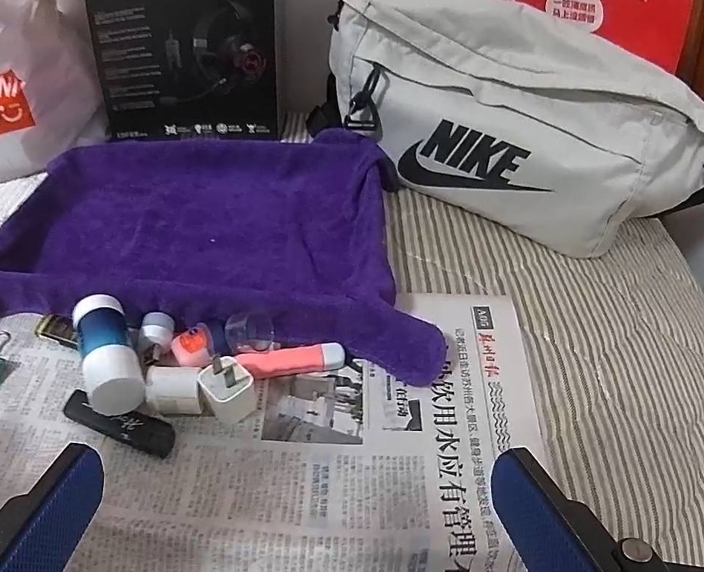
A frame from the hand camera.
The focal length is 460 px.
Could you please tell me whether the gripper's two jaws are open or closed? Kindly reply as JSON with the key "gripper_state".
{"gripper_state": "open"}
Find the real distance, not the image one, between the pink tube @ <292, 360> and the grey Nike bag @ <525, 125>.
roughly 26.8 centimeters
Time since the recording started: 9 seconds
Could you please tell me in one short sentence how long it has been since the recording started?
It has been 9 seconds since the recording started.
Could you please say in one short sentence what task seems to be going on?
The gripper seems to be about to pick up or sort the small items lying on the newspaper.
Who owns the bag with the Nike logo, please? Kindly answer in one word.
Unknown
